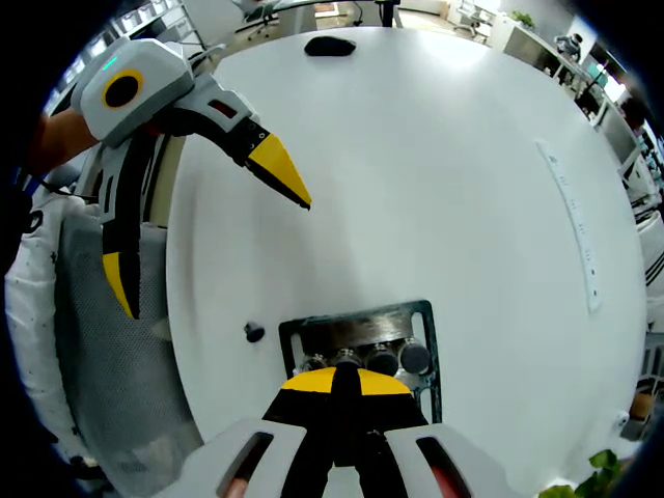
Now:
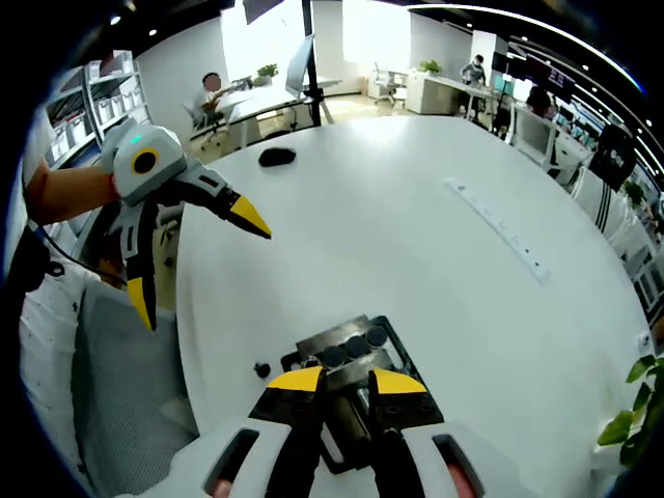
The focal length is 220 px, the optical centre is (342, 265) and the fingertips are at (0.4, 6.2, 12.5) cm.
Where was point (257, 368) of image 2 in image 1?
[248, 330]
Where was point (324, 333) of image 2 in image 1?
[345, 322]
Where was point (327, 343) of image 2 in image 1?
[347, 341]
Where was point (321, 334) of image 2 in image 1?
[341, 322]
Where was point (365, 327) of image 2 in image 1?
[403, 328]
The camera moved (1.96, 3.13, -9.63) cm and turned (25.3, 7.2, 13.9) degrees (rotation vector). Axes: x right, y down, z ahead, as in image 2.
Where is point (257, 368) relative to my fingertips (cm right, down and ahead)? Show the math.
Same point in image 1: (248, 330)
Lens distortion: large, but it has little effect on this depth
With the camera's turn undone = (248, 330) rotated by (-25.3, -7.2, -13.9) degrees = (216, 510)
Parallax in y = 510 - 368 = 142 px
Pixels from centre = 510 - 265 = 245 px
Depth = (focal length * move down - pixels from centre * move ahead) / parallax = (220 * 3.13 - 245 * (-9.63)) / 142 = (688.6 - (-2359.35)) / 142 = 3047.95 / 142 = 21.5 cm
Right of the camera: about -9.5 cm
Down from the camera: about 11.6 cm
From the fingertips = (right, down, depth) - fingertips = (-9.5, 11.6, 21.5) - (0.4, 6.2, 12.5) = (-9.9, 5.4, 9.0) cm
Between the fingers? no
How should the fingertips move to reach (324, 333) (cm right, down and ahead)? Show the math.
Same point in image 1: (345, 322)
Lens distortion: small
With the camera's turn undone = (345, 322) rotated by (-25.3, -7.2, -13.9) degrees = (345, 448)
Parallax in y = 448 - 333 = 115 px
Pixels from centre = 448 - 265 = 183 px
Depth = (focal length * move down - pixels from centre * move ahead) / parallax = (220 * 3.13 - 183 * (-9.63)) / 115 = (688.6 - (-1762.29)) / 115 = 2450.89 / 115 = 21.3 cm
Right of the camera: about -1.8 cm
Down from the camera: about 6.8 cm
From the fingertips = (right, down, depth) - fingertips = (-1.8, 6.8, 21.3) - (0.4, 6.2, 12.5) = (-2.2, 0.6, 8.8) cm
Between the fingers? no
